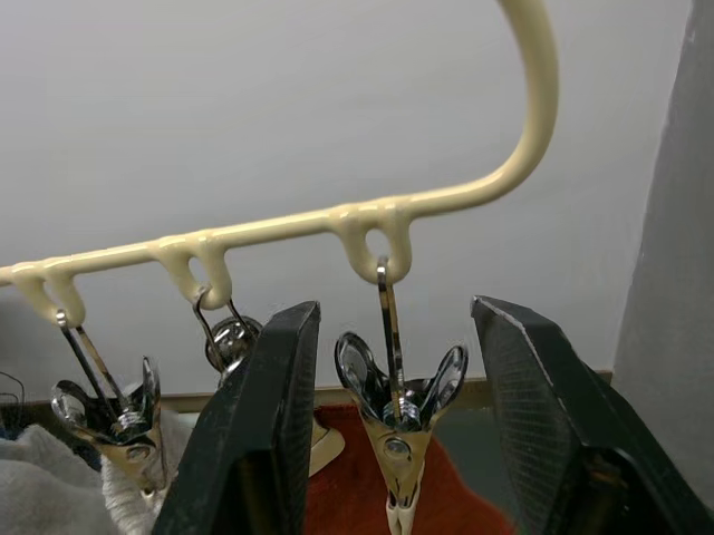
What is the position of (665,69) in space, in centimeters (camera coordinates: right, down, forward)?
(50.6, -32.0, 70.4)

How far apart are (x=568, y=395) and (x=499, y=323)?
0.027m

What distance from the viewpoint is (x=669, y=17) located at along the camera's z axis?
2.196 ft

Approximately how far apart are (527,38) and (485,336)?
0.064 m

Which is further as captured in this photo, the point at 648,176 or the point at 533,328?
the point at 648,176

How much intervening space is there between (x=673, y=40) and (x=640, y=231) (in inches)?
13.00

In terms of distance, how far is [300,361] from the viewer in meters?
0.078

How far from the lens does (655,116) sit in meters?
0.738

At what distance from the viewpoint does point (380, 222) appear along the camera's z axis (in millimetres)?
113

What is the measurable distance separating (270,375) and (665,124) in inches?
34.97

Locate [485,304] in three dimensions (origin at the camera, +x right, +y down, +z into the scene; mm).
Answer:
(31, 10, 104)

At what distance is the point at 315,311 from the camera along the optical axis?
0.100 m

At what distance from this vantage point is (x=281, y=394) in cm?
6.6

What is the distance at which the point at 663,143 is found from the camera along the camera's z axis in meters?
0.738

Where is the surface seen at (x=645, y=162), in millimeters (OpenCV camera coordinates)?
(518, -184, 773)

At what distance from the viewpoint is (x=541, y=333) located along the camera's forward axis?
77 millimetres

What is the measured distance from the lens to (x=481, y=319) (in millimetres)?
105

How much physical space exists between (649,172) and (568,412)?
0.894m
